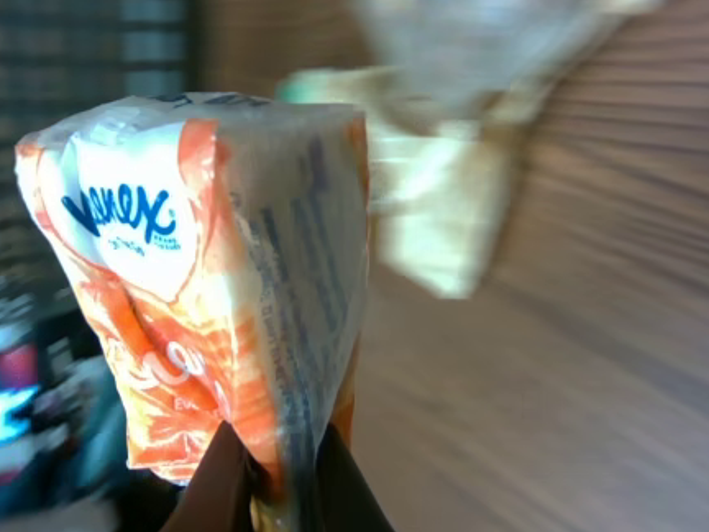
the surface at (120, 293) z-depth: 3.4 inches
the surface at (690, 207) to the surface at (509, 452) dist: 5.9 inches
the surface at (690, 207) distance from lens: 8.0 inches
